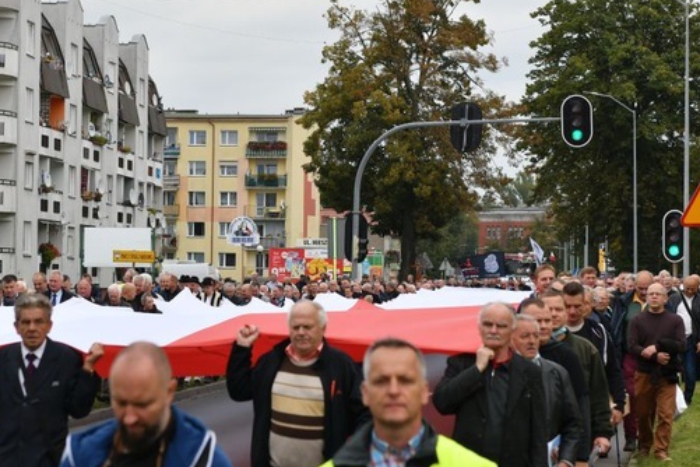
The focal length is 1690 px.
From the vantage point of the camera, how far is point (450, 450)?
5.09m

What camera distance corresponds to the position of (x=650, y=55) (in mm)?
69518

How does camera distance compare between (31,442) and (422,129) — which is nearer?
(31,442)

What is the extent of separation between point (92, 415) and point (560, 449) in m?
16.0

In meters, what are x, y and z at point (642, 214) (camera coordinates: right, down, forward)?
(12.01, -0.78, 70.17)

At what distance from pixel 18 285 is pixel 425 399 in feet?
66.8

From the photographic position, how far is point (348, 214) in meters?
33.2

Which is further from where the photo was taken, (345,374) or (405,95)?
(405,95)

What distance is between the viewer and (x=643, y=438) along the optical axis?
1823 cm

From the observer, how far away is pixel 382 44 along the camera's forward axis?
221 feet

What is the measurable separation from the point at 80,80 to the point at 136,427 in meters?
74.6

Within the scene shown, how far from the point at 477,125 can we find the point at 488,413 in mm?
28543

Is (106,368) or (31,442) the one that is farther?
(106,368)

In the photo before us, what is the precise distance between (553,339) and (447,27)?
57.5 metres

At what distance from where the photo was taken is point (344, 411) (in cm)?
936

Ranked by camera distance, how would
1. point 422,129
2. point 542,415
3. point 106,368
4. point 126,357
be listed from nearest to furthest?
point 126,357
point 542,415
point 106,368
point 422,129

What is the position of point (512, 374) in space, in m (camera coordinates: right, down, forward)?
(0.85, 0.74, 8.92)

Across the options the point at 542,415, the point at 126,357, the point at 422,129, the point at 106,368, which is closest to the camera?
the point at 126,357

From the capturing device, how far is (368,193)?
6827 centimetres

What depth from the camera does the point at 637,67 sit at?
69.6 meters

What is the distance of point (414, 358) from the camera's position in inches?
203

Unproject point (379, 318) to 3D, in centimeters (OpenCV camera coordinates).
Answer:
(24, 68, 1371)

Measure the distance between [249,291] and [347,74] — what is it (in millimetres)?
32043
